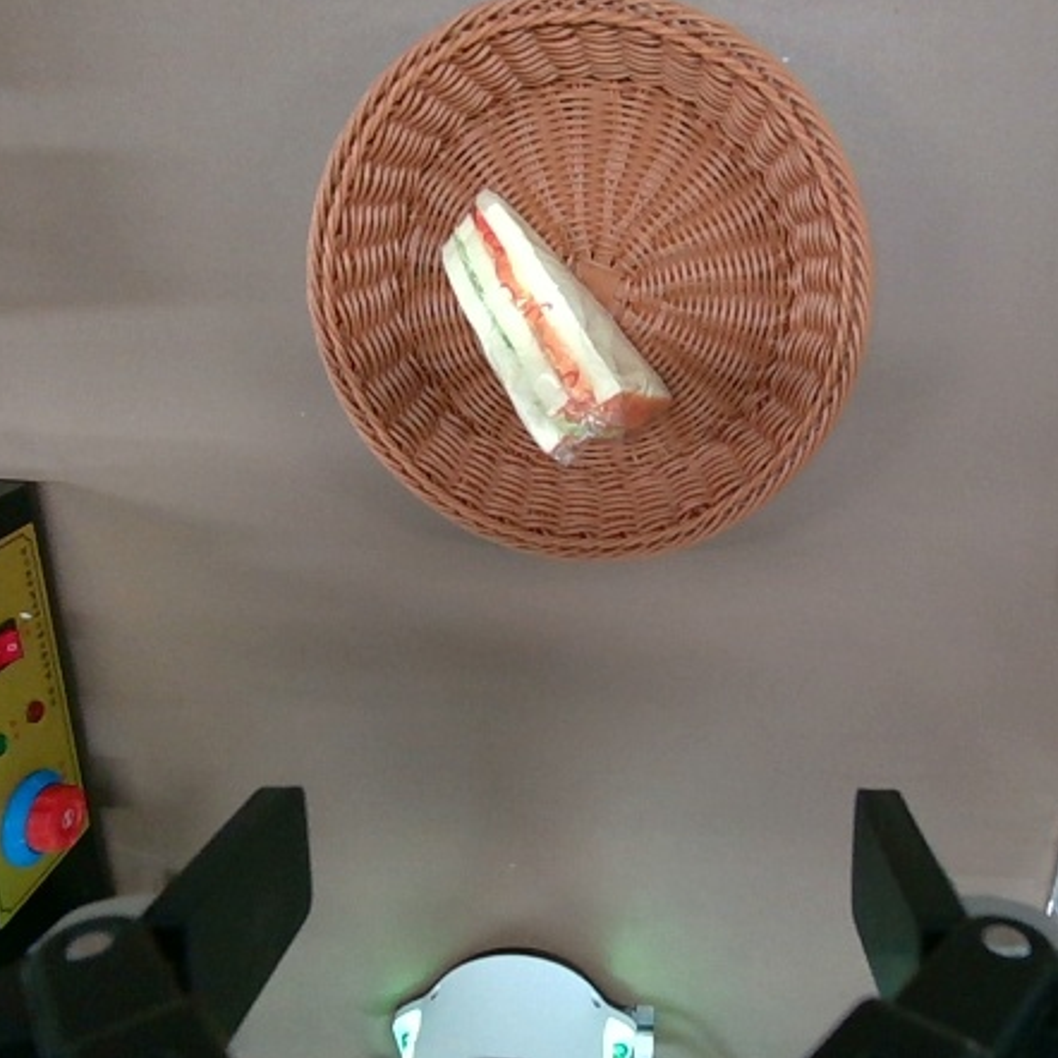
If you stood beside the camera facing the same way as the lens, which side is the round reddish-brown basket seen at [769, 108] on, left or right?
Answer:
right
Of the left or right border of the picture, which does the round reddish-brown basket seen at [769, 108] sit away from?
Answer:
left
